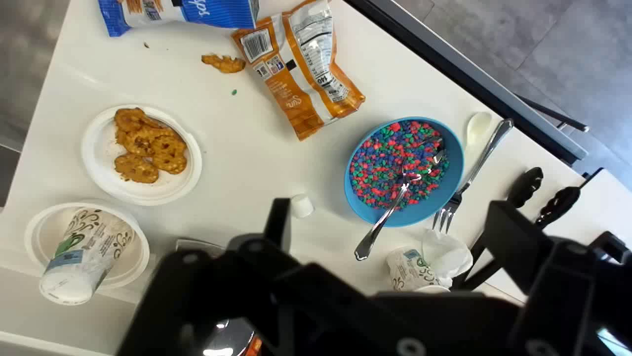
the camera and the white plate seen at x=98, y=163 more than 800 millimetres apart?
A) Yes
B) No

B

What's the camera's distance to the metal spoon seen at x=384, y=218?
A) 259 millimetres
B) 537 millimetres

B

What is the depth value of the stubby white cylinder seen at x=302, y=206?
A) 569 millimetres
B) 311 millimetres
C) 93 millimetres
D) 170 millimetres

A

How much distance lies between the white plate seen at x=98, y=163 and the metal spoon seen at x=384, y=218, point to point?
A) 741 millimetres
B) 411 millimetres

B

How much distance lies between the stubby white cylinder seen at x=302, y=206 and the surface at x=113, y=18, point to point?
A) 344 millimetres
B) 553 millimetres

A

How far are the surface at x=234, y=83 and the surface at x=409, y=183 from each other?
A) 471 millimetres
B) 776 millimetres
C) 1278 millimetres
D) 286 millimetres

D

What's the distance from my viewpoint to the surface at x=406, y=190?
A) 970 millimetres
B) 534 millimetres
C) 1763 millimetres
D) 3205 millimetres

B

